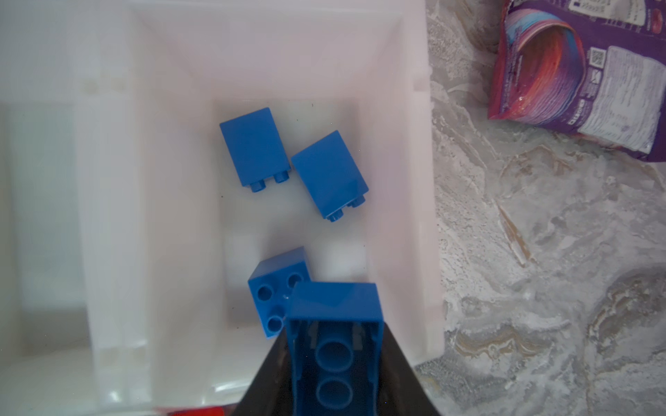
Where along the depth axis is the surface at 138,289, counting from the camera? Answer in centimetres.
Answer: roughly 8.3 cm
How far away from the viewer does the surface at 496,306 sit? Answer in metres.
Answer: roughly 0.187 m
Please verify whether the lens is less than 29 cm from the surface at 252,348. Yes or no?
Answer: yes
